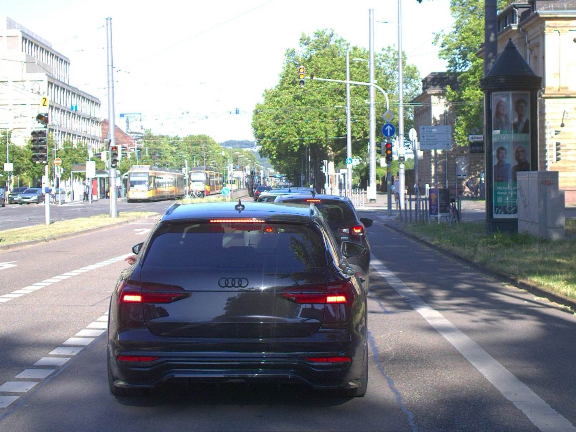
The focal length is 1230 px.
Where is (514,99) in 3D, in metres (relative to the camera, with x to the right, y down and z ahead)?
(6.11, -3.10, 33.16)

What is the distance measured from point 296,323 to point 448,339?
16.6 feet

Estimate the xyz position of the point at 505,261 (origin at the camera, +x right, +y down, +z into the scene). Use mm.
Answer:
(4152, 857, 23566)

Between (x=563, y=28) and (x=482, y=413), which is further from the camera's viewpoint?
(x=563, y=28)

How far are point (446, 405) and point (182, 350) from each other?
6.82 feet

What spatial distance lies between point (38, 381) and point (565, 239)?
2018 centimetres

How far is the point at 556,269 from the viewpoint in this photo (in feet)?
68.8

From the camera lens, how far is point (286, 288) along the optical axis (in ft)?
26.9

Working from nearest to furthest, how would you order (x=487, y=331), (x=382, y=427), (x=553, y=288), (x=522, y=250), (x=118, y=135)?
(x=382, y=427), (x=487, y=331), (x=553, y=288), (x=522, y=250), (x=118, y=135)

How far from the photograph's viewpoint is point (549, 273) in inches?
809

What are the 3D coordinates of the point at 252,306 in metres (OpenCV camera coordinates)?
(-0.23, 0.59, 8.16)

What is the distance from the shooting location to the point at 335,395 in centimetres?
880

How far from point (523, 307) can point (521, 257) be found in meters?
7.69

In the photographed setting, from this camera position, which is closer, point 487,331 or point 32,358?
point 32,358

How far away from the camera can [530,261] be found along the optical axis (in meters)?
23.0

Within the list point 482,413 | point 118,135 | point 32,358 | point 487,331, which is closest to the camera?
point 482,413

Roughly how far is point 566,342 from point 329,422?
5101 millimetres

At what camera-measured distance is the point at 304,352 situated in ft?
27.0

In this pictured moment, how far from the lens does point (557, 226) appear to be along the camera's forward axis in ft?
94.6

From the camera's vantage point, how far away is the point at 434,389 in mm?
9683

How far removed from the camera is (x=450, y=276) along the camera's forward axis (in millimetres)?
22155

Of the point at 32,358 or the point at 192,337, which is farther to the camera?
the point at 32,358

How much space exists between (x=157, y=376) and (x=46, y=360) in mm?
3324
